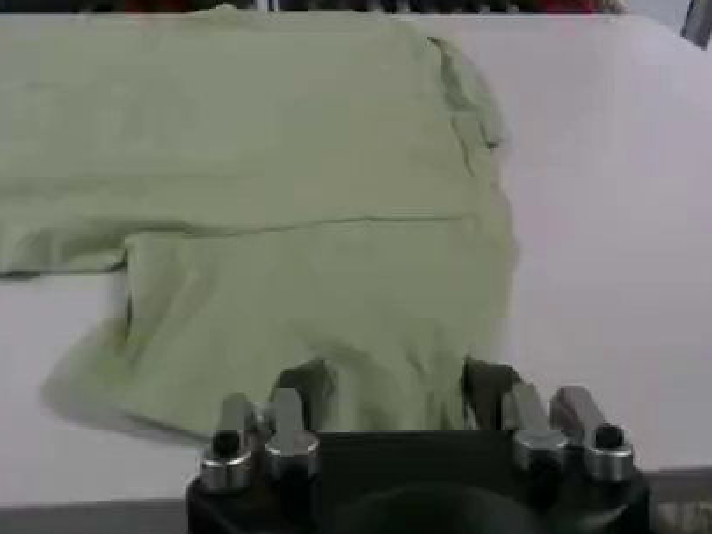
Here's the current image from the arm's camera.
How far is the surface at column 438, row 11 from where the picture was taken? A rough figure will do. 142 cm
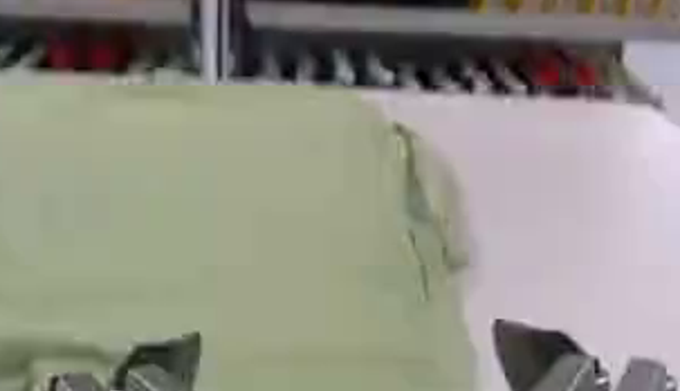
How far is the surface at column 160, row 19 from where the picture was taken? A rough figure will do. 141 cm
